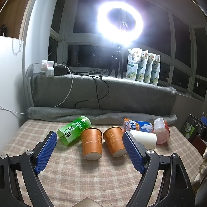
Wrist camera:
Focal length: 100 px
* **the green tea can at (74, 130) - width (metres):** 0.057
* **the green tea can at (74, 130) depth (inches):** 11.9
